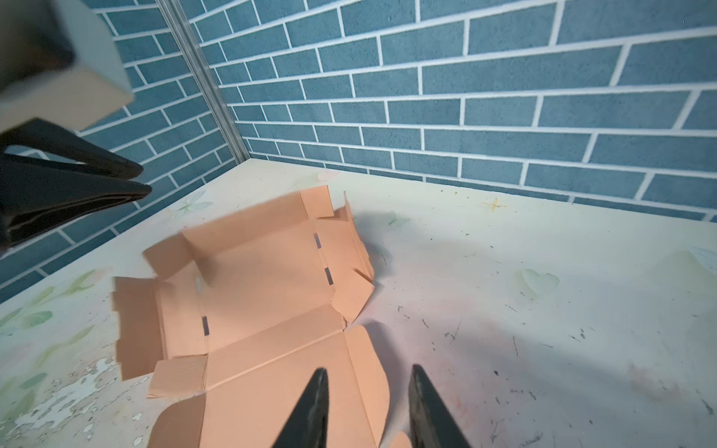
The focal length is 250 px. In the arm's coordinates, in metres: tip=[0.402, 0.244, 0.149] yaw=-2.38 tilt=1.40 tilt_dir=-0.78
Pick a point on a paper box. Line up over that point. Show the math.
Paper box: pixel (235, 324)
Where the gripper would land: below the image
Gap right in the image ~ -0.169 m
Gap up in the image ~ 0.128 m
Image right, in the arm's axes = (cos(yaw), sin(yaw)) = (cos(-2.38), sin(-2.38)) = (-0.724, -0.690)
Image up, in the arm's axes = (-sin(yaw), cos(yaw)) = (0.690, -0.724)
Move = gap right * image right + gap up * image up = -0.169 * (-0.724, -0.690) + 0.128 * (0.690, -0.724) = (0.211, 0.024) m
Target = tip + move = (0.402, 0.244) + (0.211, 0.024) = (0.613, 0.268) m
Length of the move = sqrt(0.211**2 + 0.024**2) = 0.212 m
Lined up before moving (within 0.02 m)? 0.212 >= 0.02, so no
